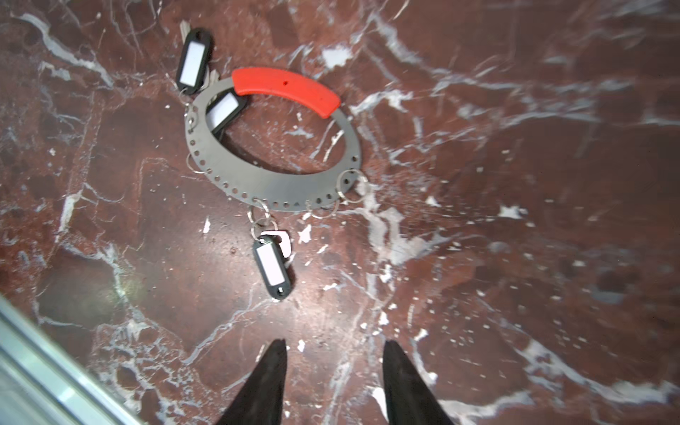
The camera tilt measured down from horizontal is 82 degrees.
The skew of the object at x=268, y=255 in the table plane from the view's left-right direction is 68 degrees.
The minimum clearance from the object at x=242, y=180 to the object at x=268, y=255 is 2.0cm.
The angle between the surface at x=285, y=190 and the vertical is 85 degrees.
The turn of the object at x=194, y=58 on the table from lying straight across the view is 70 degrees.
